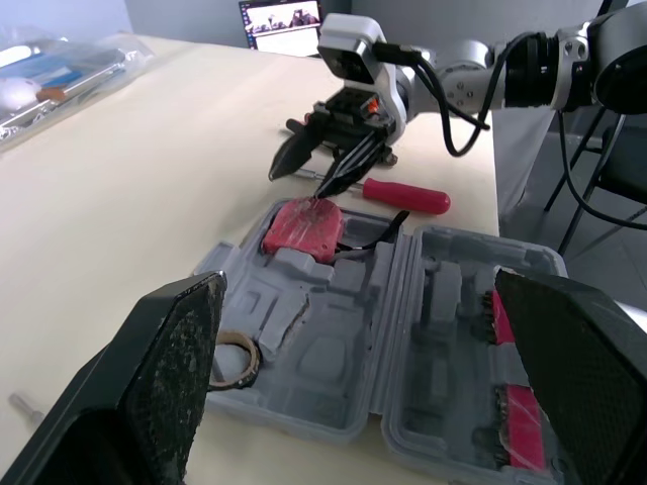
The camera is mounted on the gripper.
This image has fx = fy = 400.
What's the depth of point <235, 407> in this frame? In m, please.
0.219 m
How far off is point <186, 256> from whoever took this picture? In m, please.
0.319 m
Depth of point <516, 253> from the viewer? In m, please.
0.324 m
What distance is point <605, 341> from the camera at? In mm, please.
64 mm
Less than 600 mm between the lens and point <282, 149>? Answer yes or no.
yes
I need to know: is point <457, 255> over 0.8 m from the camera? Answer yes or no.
no
